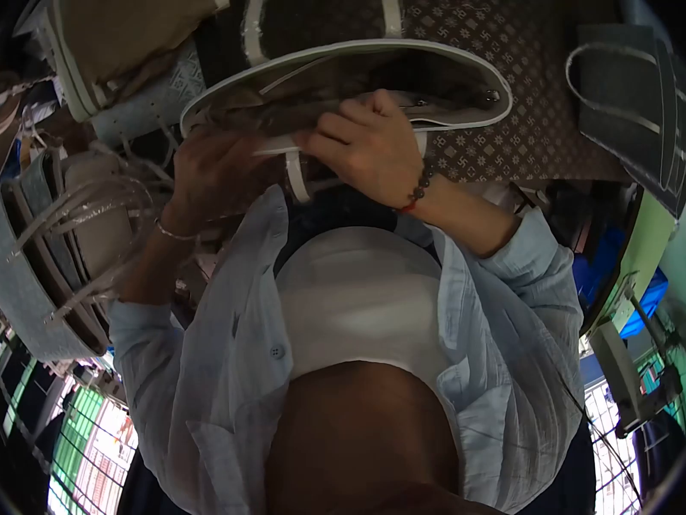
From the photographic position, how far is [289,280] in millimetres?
327

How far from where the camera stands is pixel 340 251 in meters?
0.31

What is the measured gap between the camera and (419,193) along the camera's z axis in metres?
0.23

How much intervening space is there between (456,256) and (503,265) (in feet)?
0.31

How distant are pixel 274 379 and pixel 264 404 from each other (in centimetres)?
2.1

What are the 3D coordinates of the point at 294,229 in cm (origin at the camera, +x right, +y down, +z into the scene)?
(-7.9, -4.5, 42.1)

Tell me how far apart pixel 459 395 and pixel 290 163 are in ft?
0.83

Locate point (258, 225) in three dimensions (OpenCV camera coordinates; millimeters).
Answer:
(-124, -48, 374)

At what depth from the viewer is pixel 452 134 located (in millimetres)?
459

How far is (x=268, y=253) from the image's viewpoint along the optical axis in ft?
0.92

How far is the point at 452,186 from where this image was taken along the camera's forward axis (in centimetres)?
23.6

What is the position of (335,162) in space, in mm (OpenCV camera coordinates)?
(-6, -80, 214)

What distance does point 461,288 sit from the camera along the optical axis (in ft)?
0.61

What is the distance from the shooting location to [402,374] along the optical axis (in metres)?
0.16

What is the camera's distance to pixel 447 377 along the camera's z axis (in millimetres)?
145
